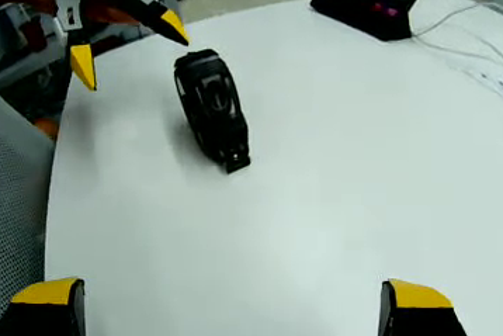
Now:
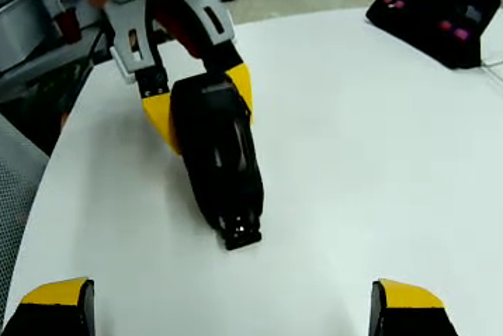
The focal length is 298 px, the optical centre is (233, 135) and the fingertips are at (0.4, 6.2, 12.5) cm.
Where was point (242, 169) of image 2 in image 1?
[232, 114]
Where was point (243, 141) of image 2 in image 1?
[232, 93]
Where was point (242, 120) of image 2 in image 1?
[228, 80]
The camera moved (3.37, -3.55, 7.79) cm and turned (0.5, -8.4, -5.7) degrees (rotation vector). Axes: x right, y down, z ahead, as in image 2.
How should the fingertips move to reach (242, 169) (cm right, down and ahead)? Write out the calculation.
Match in image 1: (232, 114)
Lens distortion: small
Without the rotation = (232, 114) rotated by (-0.5, 8.4, 5.7) degrees = (278, 119)
Disparity in y = 119 − 169 = -50 px
Pixels from centre = 119 − 135 = -16 px
Depth = (focal length × move down − pixels from centre × move ahead) / disparity = (298 × (-3.55) − (-16) × 7.79) / (-50) = (-1057.9 − (-124.64)) / (-50) = -933.26 / (-50) = 18.7 cm
Right of the camera = (x − centre x) × depth / focal length = (242 − 233) × 18.7 / 298 = 0.6 cm
Down from the camera = (y − centre y) × depth / focal length = (169 − 135) × 18.7 / 298 = 2.1 cm
Offset = (right, down, depth) − fingertips = (0.6, 2.1, 18.7) − (0.4, 6.2, 12.5) = (0.2, -4.1, 6.2) cm
Is that point where the fingertips would close? no
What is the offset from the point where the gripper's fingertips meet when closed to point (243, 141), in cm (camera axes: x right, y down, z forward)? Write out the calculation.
Match in image 1: (232, 93)
Lens distortion: small
Without the rotation = (232, 93) rotated by (-0.5, 8.4, 5.7) degrees = (280, 97)
Disparity in y = 97 − 141 = -44 px
Pixels from centre = 97 − 135 = -38 px
Depth = (focal length × move down − pixels from centre × move ahead) / disparity = (298 × (-3.55) − (-38) × 7.79) / (-44) = (-1057.9 − (-296.02)) / (-44) = -761.88 / (-44) = 17.3 cm
Right of the camera = (x − centre x) × depth / focal length = (243 − 233) × 17.3 / 298 = 0.6 cm
Down from the camera = (y − centre y) × depth / focal length = (141 − 135) × 17.3 / 298 = 0.3 cm
Offset = (right, down, depth) − fingertips = (0.6, 0.3, 17.3) − (0.4, 6.2, 12.5) = (0.2, -5.9, 4.8) cm
Is that point where the fingertips would close? no
